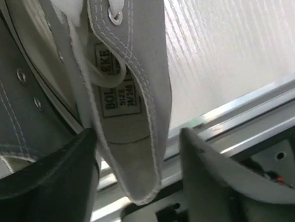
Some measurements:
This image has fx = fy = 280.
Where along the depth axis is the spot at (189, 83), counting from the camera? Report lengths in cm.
21.1
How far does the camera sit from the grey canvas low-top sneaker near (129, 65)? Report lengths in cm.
12.9
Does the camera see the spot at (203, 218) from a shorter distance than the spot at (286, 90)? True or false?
true
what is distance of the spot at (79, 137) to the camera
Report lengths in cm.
12.5
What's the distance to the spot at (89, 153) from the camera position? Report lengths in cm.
12.5
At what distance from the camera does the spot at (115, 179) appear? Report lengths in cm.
24.3
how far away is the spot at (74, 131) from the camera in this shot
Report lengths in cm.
17.9
